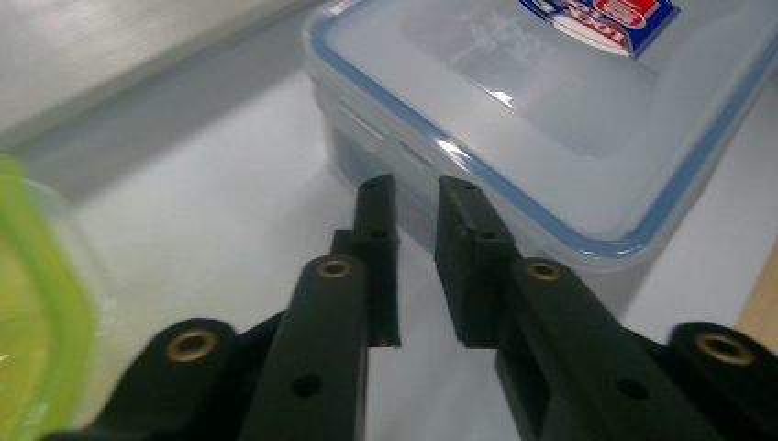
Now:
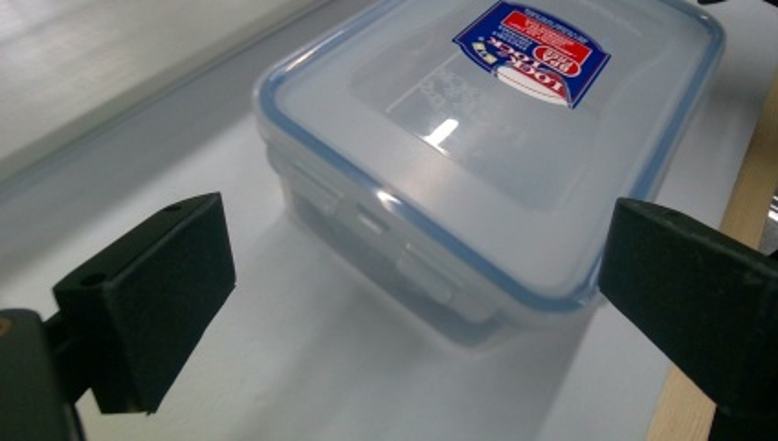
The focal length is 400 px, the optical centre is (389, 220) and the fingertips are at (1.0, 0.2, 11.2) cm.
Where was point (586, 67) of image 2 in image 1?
[652, 19]
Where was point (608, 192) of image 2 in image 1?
[667, 145]
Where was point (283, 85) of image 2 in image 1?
[334, 26]
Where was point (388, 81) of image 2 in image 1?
[439, 25]
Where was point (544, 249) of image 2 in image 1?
[594, 194]
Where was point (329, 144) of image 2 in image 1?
[375, 80]
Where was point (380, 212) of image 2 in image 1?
[423, 147]
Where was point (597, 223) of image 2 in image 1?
[653, 174]
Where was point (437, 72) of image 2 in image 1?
[490, 18]
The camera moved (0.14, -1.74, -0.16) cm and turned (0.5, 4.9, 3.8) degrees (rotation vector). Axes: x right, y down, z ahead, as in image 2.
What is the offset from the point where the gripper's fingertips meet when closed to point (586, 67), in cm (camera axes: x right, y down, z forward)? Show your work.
Same point in image 1: (652, 19)
Lens distortion: small
Corrected for the turn = (652, 19) rotated by (-0.5, -4.9, -3.8) degrees = (592, 18)
Shift in y = 18 - 67 = -49 px
Pixels from centre = 18 - 220 = -202 px
Depth = (focal length × move down - pixels from centre × move ahead) / shift = (400 × (-1.74) - (-202) × (-0.16)) / (-49) = (-696 - 32.32) / (-49) = -728.32 / (-49) = 14.9 cm
Right of the camera = (x - centre x) × depth / focal length = (586 - 389) × 14.9 / 400 = 7.3 cm
Down from the camera = (y - centre y) × depth / focal length = (67 - 220) × 14.9 / 400 = -5.7 cm
Offset = (right, down, depth) - fingertips = (7.3, -5.7, 14.9) - (1.0, 0.2, 11.2) = (6.3, -5.9, 3.7) cm
Between the fingers? no
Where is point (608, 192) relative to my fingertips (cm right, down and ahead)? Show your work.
Same point in image 1: (667, 145)
Lens distortion: small
Corrected for the turn = (667, 145) rotated by (-0.5, -4.9, -3.8) degrees = (614, 136)
Shift in y = 136 - 192 = -56 px
Pixels from centre = 136 - 220 = -84 px
Depth = (focal length × move down - pixels from centre × move ahead) / shift = (400 × (-1.74) - (-84) × (-0.16)) / (-56) = (-696 - 13.44) / (-56) = -709.44 / (-56) = 12.7 cm
Right of the camera = (x - centre x) × depth / focal length = (608 - 389) × 12.7 / 400 = 7.0 cm
Down from the camera = (y - centre y) × depth / focal length = (192 - 220) × 12.7 / 400 = -0.9 cm
Offset = (right, down, depth) - fingertips = (7.0, -0.9, 12.7) - (1.0, 0.2, 11.2) = (6.0, -1.1, 1.5) cm
Between the fingers? no
